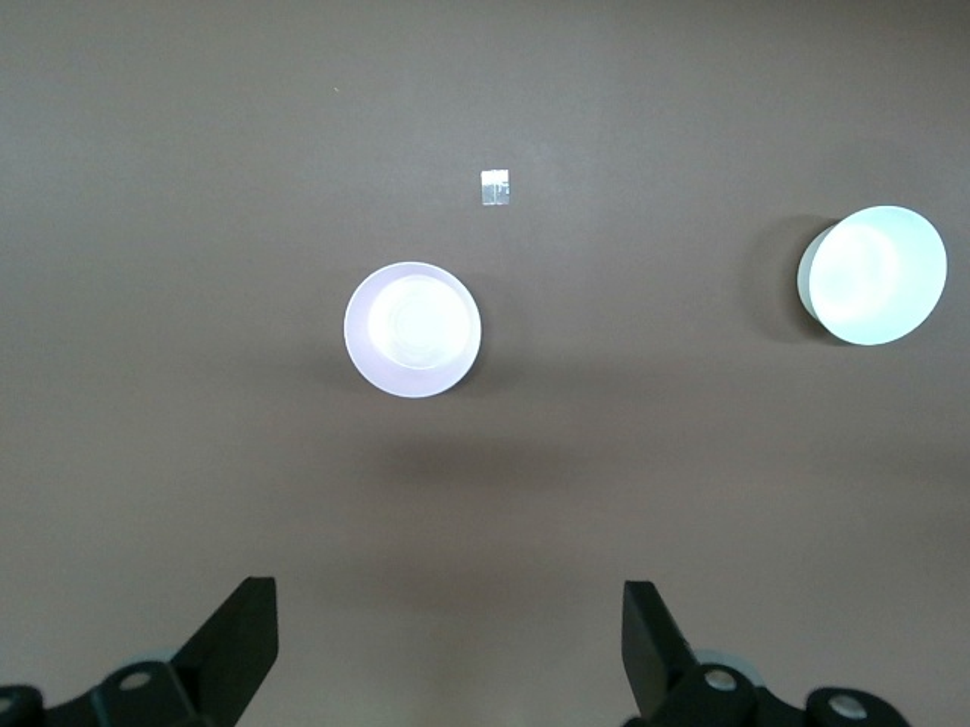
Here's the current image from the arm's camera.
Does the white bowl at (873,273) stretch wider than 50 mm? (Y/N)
Y
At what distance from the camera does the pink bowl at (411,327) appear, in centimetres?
54.2 cm
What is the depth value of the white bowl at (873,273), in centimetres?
52.2 cm
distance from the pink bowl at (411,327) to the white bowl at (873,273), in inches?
16.5 in
